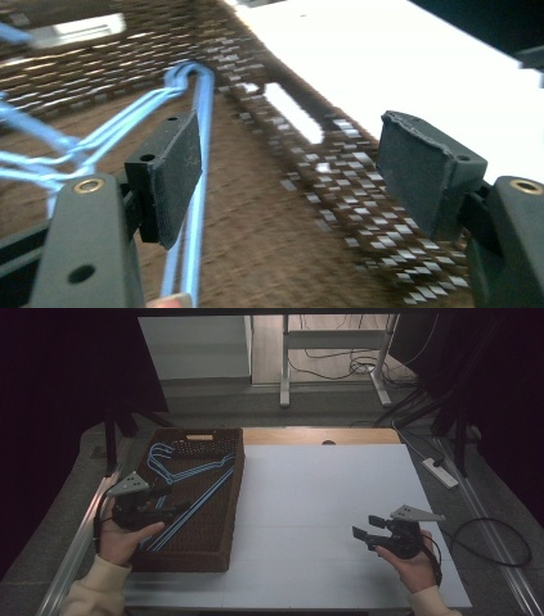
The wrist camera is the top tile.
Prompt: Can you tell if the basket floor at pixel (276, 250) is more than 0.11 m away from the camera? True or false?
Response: True.

